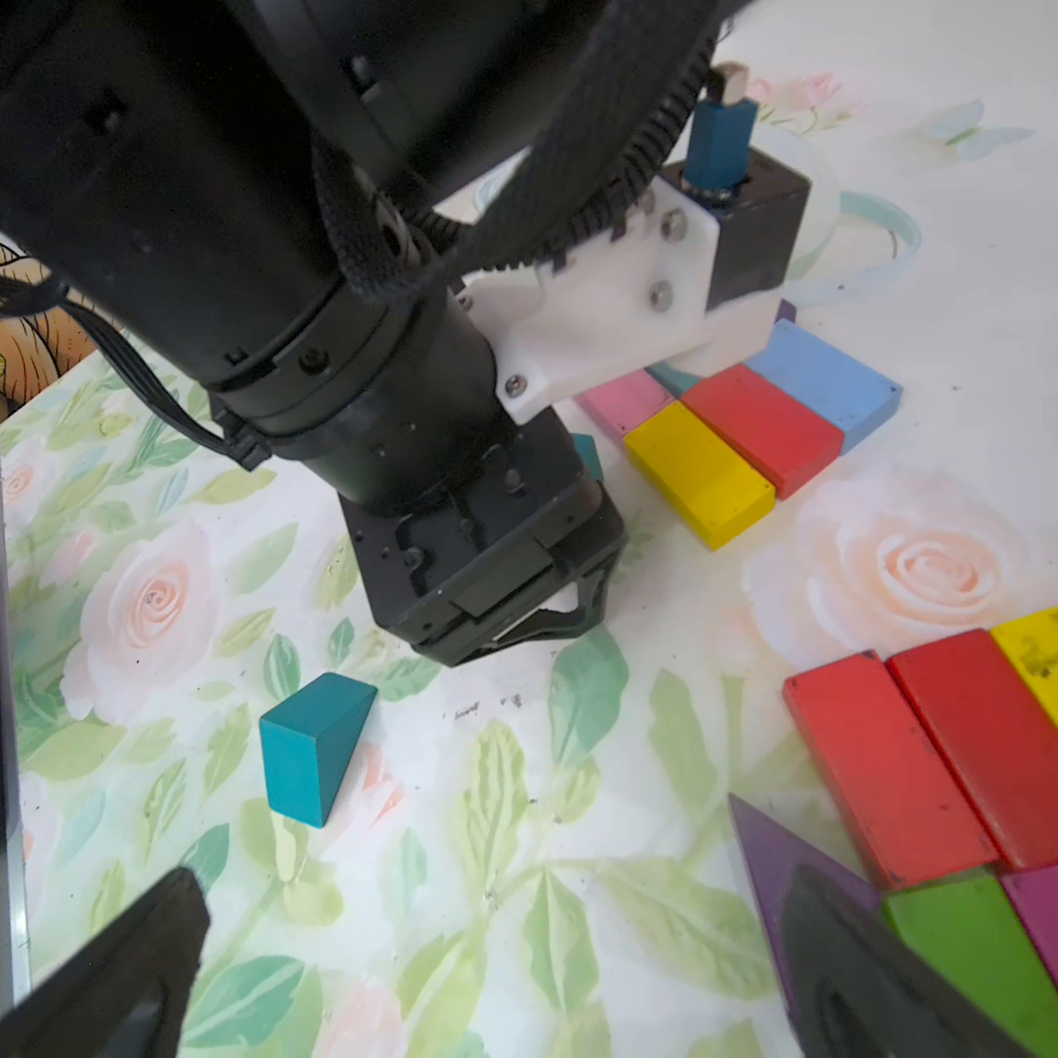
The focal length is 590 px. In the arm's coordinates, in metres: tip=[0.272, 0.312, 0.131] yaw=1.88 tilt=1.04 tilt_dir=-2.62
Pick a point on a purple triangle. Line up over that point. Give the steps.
Purple triangle: at (772, 850)
Going straight down, the gripper lands at: (617, 916)
Error right in the image ≈ 0.049 m
Error up in the image ≈ 0.014 m
Image right, in the arm's axes = (cos(yaw), sin(yaw)) = (cos(1.88), sin(1.88)) = (-0.304, 0.953)
Image up, in the arm's axes = (-sin(yaw), cos(yaw)) = (-0.953, -0.304)
Move = error right * image right + error up * image up = 0.049 * (-0.304, 0.953) + 0.014 * (-0.953, -0.304) = (-0.028, 0.042) m
New position = tip + move = (0.272, 0.312) + (-0.028, 0.042) = (0.244, 0.354) m
Length of the move = sqrt((-0.028)^2 + 0.042^2) = 0.050 m
Already lined up (within 0.02 m)? 0.050 >= 0.02, so no
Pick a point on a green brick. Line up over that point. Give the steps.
Green brick: at (955, 920)
Going straight down, the gripper lands at: (617, 916)
Error right in the image ≈ 0.090 m
Error up in the image ≈ 0.000 m
Image right, in the arm's axes = (cos(yaw), sin(yaw)) = (cos(1.88), sin(1.88)) = (-0.304, 0.953)
Image up, in the arm's axes = (-sin(yaw), cos(yaw)) = (-0.953, -0.304)
Move = error right * image right + error up * image up = 0.090 * (-0.304, 0.953) + 0.000 * (-0.953, -0.304) = (-0.027, 0.086) m
New position = tip + move = (0.272, 0.312) + (-0.027, 0.086) = (0.245, 0.398) m
Length of the move = sqrt((-0.027)^2 + 0.086^2) = 0.090 m
Already lined up (within 0.02 m)? 0.090 >= 0.02, so no
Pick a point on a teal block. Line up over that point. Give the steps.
Teal block: at (308, 733)
Going straight down, the gripper lands at: (617, 916)
Error right in the image ≈ -0.108 m
Error up in the image ≈ 0.057 m
Image right, in the arm's axes = (cos(yaw), sin(yaw)) = (cos(1.88), sin(1.88)) = (-0.304, 0.953)
Image up, in the arm's axes = (-sin(yaw), cos(yaw)) = (-0.953, -0.304)
Move = error right * image right + error up * image up = -0.108 * (-0.304, 0.953) + 0.057 * (-0.953, -0.304) = (-0.021, -0.120) m
New position = tip + move = (0.272, 0.312) + (-0.021, -0.120) = (0.251, 0.192) m
Length of the move = sqrt((-0.021)^2 + (-0.120)^2) = 0.122 m
Already lined up (within 0.02 m)? 0.122 >= 0.02, so no
